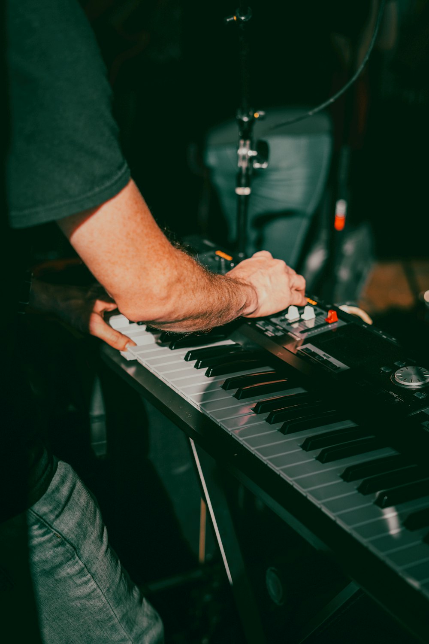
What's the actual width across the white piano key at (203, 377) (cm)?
2.0cm

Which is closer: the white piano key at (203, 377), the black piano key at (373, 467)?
The black piano key

